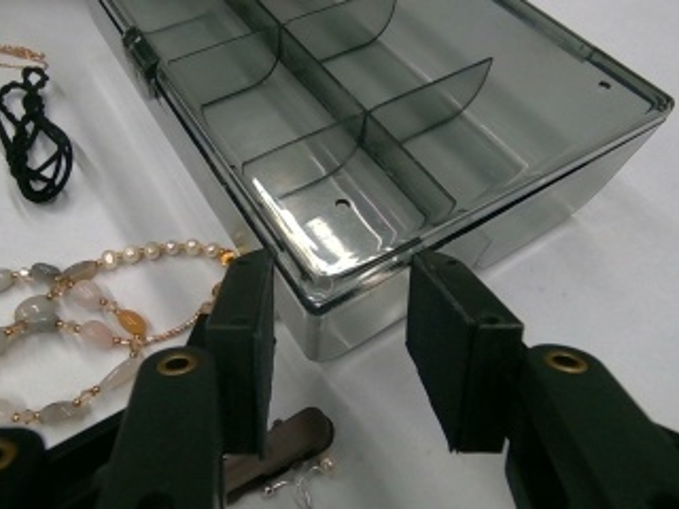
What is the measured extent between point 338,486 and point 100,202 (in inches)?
4.94

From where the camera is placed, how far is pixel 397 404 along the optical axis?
13.6 centimetres

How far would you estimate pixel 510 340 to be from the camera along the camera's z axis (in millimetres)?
72

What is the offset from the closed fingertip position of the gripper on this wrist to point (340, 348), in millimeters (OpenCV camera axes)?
(0, 21, 23)

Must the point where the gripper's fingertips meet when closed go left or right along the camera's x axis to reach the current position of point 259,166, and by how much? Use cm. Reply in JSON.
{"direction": "left", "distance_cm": 3.0}

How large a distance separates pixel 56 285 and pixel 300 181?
0.091 m

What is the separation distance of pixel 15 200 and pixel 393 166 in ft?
0.452

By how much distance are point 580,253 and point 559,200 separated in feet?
0.110

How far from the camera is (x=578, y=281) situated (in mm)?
165

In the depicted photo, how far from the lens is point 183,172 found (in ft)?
0.567

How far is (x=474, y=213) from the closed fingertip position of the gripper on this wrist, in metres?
0.036

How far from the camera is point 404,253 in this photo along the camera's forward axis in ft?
0.323

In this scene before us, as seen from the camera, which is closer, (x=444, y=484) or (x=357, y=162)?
(x=444, y=484)

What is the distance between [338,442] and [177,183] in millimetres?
108

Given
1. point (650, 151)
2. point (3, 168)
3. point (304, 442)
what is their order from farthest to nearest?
point (650, 151)
point (3, 168)
point (304, 442)

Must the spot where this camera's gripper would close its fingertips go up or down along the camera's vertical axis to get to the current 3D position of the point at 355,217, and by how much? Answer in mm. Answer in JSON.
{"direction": "up", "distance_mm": 20}

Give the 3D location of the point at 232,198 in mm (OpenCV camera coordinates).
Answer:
(-25, -13, 104)

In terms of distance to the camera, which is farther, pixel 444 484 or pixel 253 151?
pixel 253 151

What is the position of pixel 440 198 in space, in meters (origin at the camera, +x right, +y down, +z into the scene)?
(0.032, -0.018, 0.150)

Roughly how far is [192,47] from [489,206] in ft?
0.512

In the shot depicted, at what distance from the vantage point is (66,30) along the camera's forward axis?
21.3 centimetres

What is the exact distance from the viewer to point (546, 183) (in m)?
0.130

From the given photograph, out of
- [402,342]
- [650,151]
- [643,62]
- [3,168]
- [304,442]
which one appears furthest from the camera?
[643,62]

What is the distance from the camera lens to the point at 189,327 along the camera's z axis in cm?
14.2

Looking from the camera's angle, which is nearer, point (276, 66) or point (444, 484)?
point (444, 484)

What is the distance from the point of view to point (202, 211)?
0.164 metres

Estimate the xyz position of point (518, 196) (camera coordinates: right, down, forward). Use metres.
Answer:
(0.048, -0.016, 0.127)
